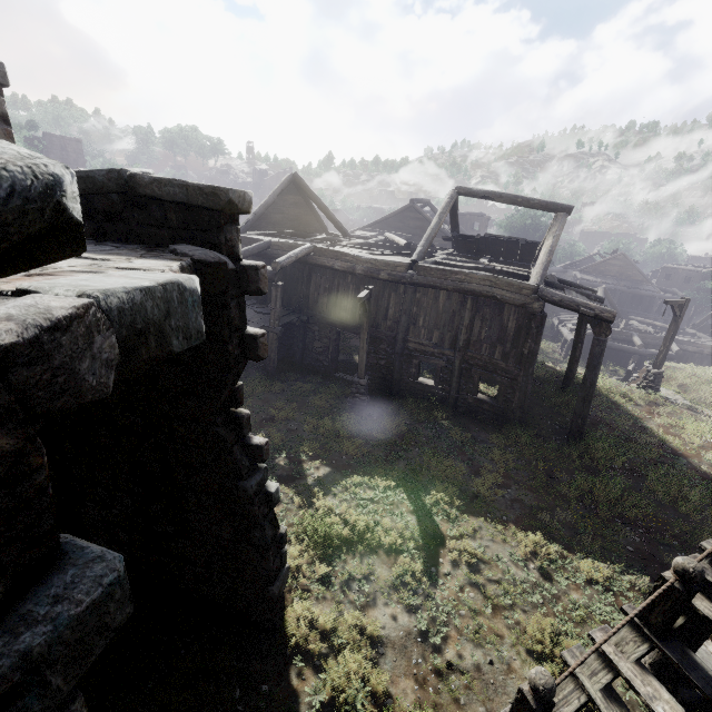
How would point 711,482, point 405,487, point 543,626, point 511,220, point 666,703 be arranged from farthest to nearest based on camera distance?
point 511,220
point 711,482
point 405,487
point 543,626
point 666,703

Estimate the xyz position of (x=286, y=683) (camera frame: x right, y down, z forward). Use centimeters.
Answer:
(-109, 513, 557)

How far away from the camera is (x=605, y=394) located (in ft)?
55.6

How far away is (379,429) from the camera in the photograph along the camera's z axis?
12.7 meters

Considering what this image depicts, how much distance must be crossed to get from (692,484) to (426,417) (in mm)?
8511

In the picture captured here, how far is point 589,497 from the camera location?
32.8ft

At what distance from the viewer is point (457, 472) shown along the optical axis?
1060cm

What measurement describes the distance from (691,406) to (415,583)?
16.8m

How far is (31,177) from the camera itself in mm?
817

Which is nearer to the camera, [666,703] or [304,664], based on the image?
[666,703]

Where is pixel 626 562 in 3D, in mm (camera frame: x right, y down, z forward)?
(6385, 4864, 8391)

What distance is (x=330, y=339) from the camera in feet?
53.3

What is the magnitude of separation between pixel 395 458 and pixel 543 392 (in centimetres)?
924

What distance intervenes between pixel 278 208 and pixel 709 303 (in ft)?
177

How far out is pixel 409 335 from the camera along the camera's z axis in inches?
575

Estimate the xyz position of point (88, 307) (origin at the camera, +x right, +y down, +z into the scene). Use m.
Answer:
(-1.16, -0.21, 1.54)

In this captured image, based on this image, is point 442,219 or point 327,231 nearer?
point 442,219

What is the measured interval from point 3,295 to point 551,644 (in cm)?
905

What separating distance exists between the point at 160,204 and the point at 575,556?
35.3ft

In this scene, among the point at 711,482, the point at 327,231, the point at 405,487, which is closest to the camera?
the point at 405,487

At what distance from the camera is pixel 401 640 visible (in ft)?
21.5

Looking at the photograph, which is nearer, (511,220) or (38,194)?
(38,194)

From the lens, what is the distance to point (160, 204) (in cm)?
387
